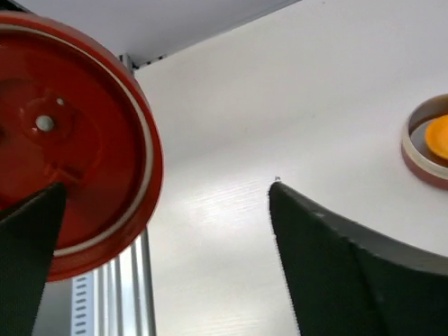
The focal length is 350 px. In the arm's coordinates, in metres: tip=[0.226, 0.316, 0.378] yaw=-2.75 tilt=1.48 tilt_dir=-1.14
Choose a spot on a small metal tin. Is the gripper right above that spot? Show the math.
Small metal tin: at (419, 172)
Spot straight below the gripper: (280, 314)
Error right in the picture: about 0.195 m
Error up in the picture: about 0.144 m
Picture right, in the arm's axes = (cos(yaw), sin(yaw)) = (cos(-2.75), sin(-2.75)) = (-0.924, -0.382)
Picture up, in the arm's axes = (-sin(yaw), cos(yaw)) = (0.382, -0.924)
Move = error right * picture right + error up * picture up = 0.195 * (-0.924, -0.382) + 0.144 * (0.382, -0.924) = (-0.125, -0.208) m
Target = tip + move = (0.226, 0.316) + (-0.125, -0.208) = (0.101, 0.108) m
Distance to move = sqrt((-0.125)^2 + (-0.208)^2) = 0.243 m
Lined up (within 0.02 m)? 0.243 >= 0.02, so no
